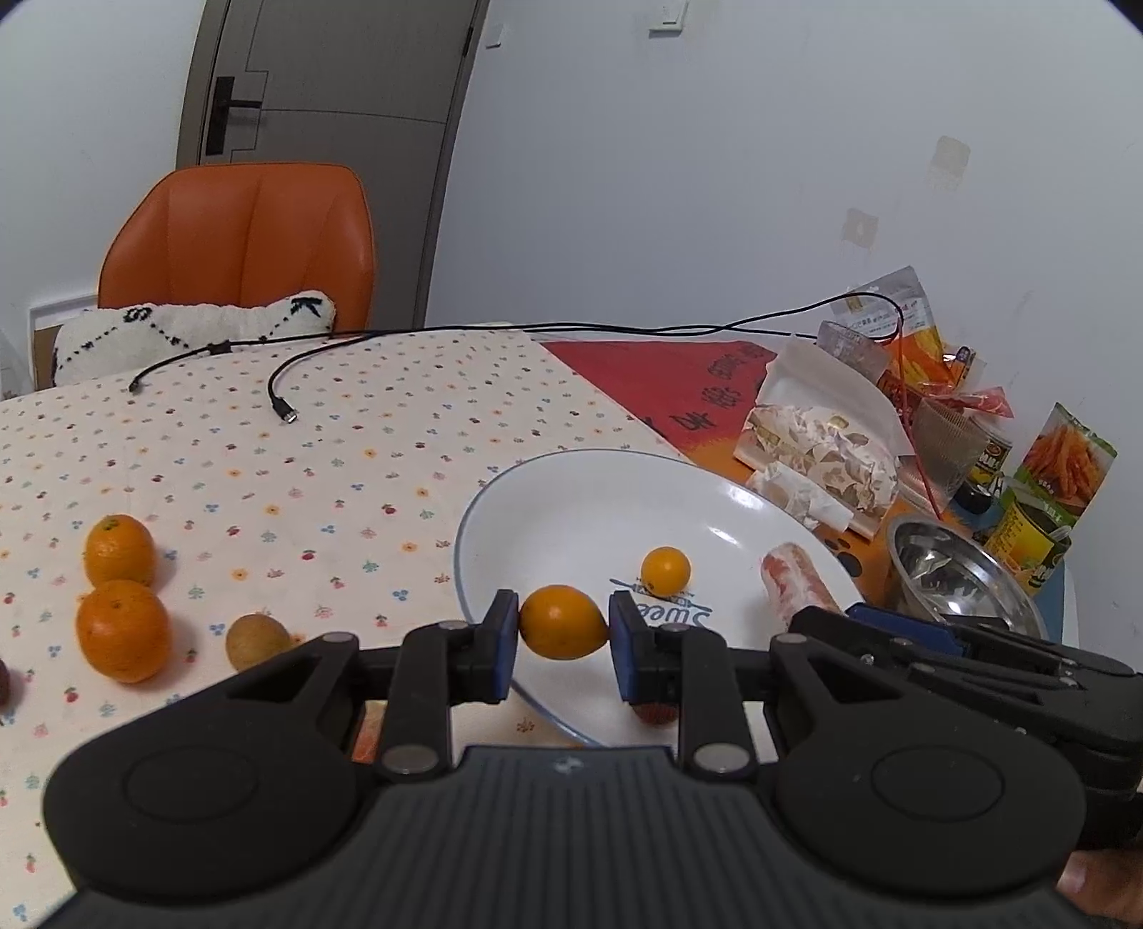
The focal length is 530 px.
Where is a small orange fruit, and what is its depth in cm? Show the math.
Location: (561, 620)
Endpoints: (543, 587), (576, 658)
Apparent span = sqrt((576 - 543)^2 + (658 - 587)^2) = 78 px
Real span: about 2.3 cm
Depth = focal length * real span / apparent span = 530 * 2.3 / 78 = 15.6 cm
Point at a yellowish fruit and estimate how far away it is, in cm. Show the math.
Location: (664, 572)
Endpoints: (640, 572), (691, 572)
Apparent span = 691 - 640 = 51 px
Real span: about 2.6 cm
Depth = focal length * real span / apparent span = 530 * 2.6 / 51 = 27.0 cm
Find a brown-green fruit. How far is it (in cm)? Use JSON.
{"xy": [256, 637], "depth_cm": 17.2}
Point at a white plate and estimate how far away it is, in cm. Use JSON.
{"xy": [577, 517], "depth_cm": 29.2}
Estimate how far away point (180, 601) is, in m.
0.193
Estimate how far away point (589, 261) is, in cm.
114.5
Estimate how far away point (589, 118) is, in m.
1.041
